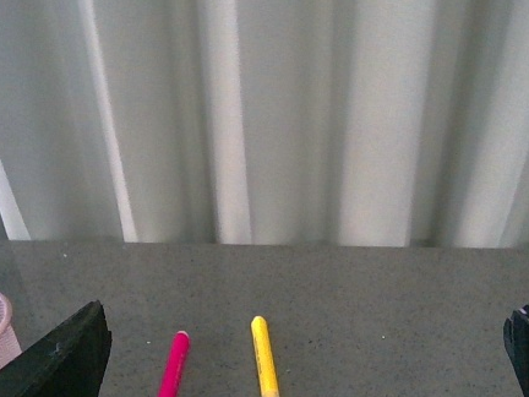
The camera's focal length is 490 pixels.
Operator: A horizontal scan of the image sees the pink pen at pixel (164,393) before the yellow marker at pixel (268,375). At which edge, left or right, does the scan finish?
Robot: right
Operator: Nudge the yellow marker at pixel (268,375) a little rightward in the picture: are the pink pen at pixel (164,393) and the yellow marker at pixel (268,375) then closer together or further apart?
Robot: further apart
